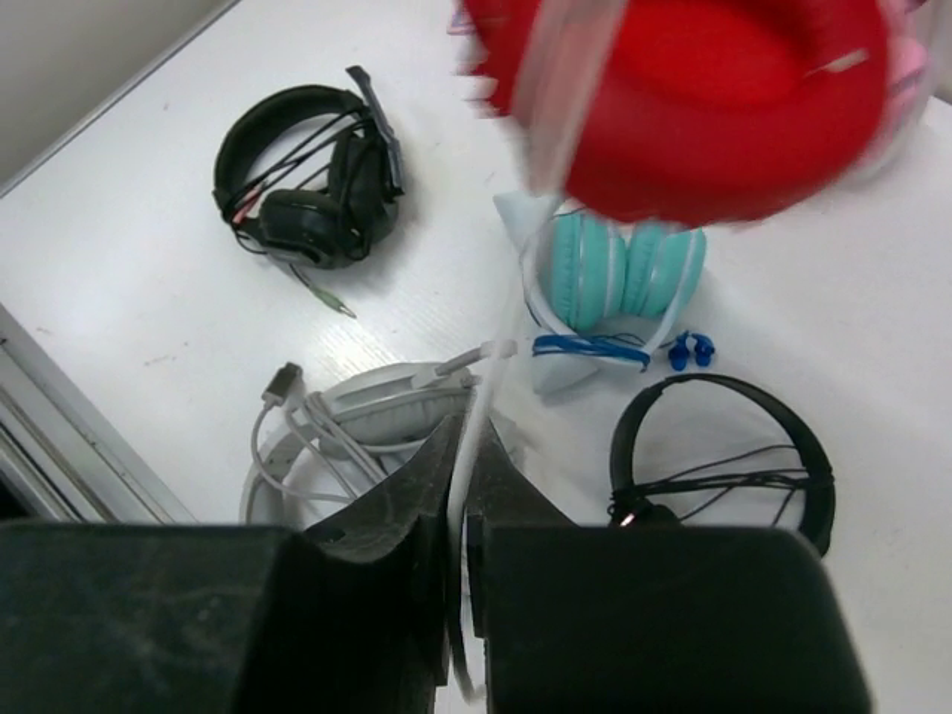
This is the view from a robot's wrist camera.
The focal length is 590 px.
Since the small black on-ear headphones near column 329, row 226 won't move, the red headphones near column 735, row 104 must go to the left in the image to meet it.
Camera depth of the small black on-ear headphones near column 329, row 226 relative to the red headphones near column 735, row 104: farther.
